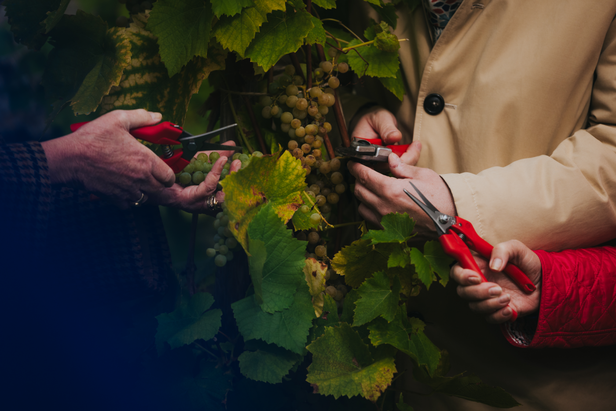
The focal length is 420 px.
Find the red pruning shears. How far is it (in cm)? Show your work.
Position in the image: (174, 138)
Edges: (71, 127), (241, 150)
Span in pixels = √((241 − 71)² + (150 − 127)²) = 172 px
Physical span ≈ 18.0 cm
Depth = focal length × physical span ÷ span in pixels = 420 × 18.0 ÷ 172 = 44.0 cm
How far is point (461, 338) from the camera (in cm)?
62.7
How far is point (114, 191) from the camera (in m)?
0.389
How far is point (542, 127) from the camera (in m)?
0.556
